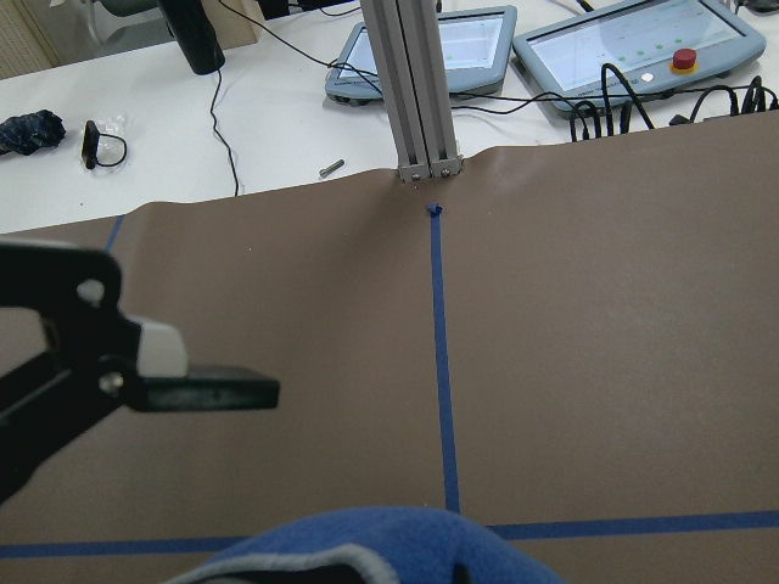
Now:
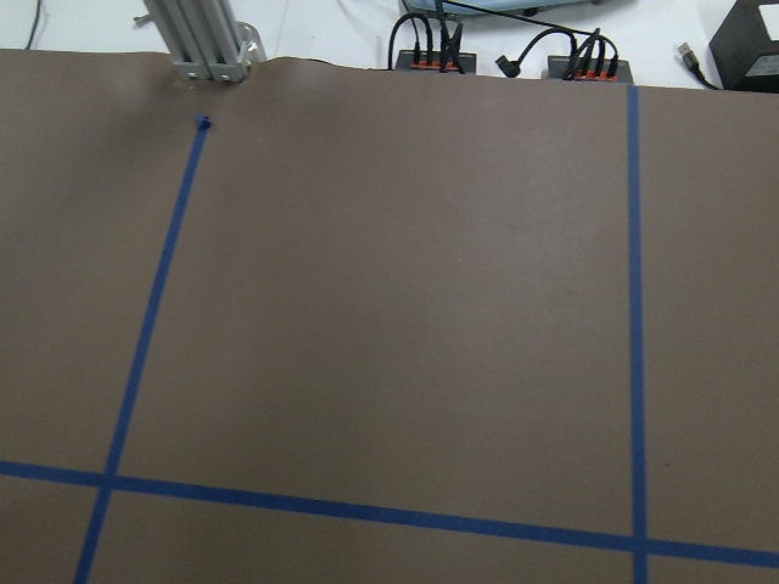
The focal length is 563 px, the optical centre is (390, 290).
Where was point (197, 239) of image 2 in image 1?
[463, 298]
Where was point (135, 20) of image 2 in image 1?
[320, 172]
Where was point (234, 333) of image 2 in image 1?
[531, 371]
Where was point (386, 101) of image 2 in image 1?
[595, 161]
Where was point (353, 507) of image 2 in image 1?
[737, 516]
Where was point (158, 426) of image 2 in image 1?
[486, 470]
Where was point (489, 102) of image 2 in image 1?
[692, 142]
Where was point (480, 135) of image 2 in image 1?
[696, 167]
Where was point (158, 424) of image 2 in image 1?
[485, 468]
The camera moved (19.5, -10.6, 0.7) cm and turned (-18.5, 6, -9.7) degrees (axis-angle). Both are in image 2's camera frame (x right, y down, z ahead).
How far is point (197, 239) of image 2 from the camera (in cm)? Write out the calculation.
In image 1: (463, 298)
Lens distortion: small
With the camera's turn undone = (463, 298) rotated by (18.5, -6, 9.7) degrees = (419, 120)
Shift in x = 419 − 197 = 222 px
Pixels from centre = 419 − 390 = 29 px
Depth = (focal length × move right − pixels from centre × move ahead) / shift = (563 × 19.5 − 29 × 0.7) / 222 = (10978.5 − 20.3) / 222 = 10958.2 / 222 = 49.4 cm
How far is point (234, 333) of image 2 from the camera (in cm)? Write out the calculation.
In image 1: (531, 371)
Lens distortion: small
With the camera's turn undone = (531, 371) rotated by (18.5, -6, 9.7) degrees = (470, 206)
Shift in x = 470 − 234 = 236 px
Pixels from centre = 470 − 390 = 80 px
Depth = (focal length × move right − pixels from centre × move ahead) / shift = (563 × 19.5 − 80 × 0.7) / 236 = (10978.5 − 56) / 236 = 10922.5 / 236 = 46.3 cm
